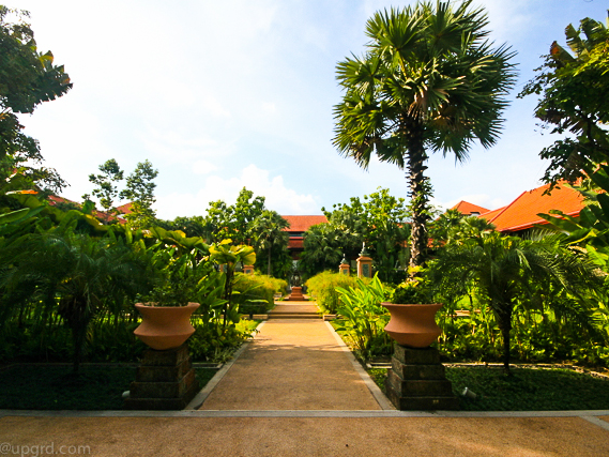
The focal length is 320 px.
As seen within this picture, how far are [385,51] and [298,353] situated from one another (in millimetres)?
7201

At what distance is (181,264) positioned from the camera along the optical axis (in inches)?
223

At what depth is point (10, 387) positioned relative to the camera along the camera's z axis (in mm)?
3834

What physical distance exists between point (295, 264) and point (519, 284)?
2710 cm

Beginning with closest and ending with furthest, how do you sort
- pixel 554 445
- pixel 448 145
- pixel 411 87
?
pixel 554 445 → pixel 411 87 → pixel 448 145

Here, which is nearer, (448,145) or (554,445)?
(554,445)

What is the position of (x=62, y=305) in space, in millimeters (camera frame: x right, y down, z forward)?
(-3044, 967, 3917)

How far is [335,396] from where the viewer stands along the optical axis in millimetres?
3878

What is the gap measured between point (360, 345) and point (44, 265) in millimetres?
4886

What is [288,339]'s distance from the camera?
24.8 feet

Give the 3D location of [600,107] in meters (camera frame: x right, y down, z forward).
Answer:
(3.65, -1.49, 4.10)

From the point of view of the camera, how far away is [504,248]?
4.20 meters

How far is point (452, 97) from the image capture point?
7.49 metres

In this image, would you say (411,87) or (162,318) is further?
(411,87)

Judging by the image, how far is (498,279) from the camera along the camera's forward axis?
13.6ft

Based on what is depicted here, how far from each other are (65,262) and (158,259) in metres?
1.80

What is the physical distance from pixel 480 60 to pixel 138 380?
9.07 meters

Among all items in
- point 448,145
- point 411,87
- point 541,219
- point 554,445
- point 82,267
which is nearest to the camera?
point 554,445

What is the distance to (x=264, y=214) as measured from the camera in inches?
1135

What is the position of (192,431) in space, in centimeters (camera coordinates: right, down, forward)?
(-102, 184, 287)

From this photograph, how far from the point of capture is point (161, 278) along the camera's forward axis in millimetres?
4274

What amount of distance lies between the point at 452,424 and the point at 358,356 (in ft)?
8.77

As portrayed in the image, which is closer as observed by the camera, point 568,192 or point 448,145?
point 448,145
